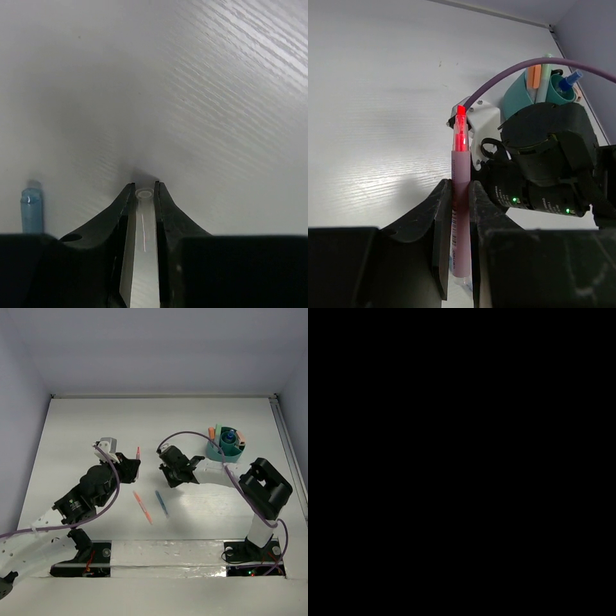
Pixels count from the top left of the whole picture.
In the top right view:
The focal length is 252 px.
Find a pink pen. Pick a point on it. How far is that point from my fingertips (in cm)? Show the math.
Where the fingertips would meet: pixel (460, 185), depth ≈ 14.9 cm
Pink pen: pixel (458, 160), depth ≈ 14.2 cm
Ahead = object depth - fingertip depth = 14.2 - 14.9 = -0.7 cm
Right of the fingertips ≈ -0.1 cm
Down from the fingertips ≈ -1.5 cm
Distance = √(ahead² + right² + down²) = √((-0.7)² + (-0.1)² + (-1.5)²) = 1.7 cm
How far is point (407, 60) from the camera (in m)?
0.477
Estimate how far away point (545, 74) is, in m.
0.445
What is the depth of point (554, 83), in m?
0.479
